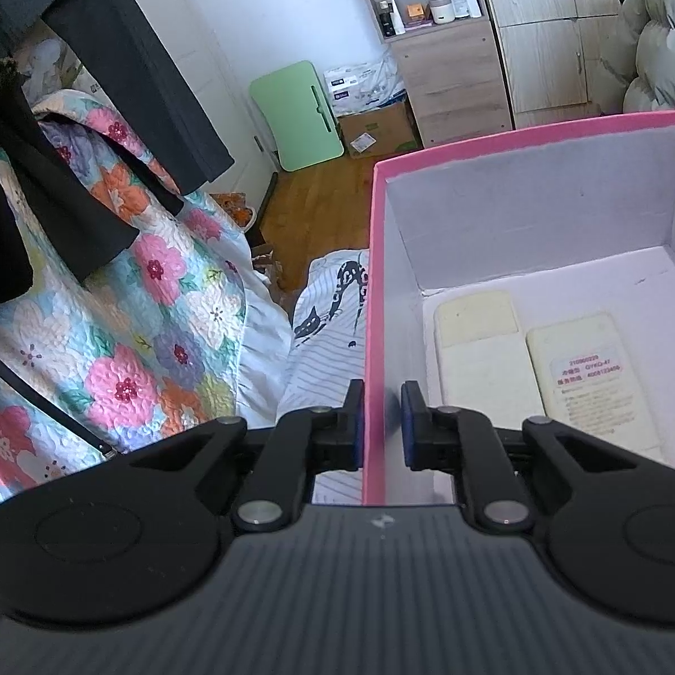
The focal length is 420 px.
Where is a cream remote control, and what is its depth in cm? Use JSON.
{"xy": [482, 352], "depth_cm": 23.3}
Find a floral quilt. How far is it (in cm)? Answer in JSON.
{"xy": [135, 349], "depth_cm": 69.2}
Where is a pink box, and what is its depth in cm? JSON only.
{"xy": [564, 205], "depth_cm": 24.0}
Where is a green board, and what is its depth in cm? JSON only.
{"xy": [289, 95], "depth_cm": 204.8}
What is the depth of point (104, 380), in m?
0.587
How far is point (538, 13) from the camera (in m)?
1.400
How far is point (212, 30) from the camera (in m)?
1.768
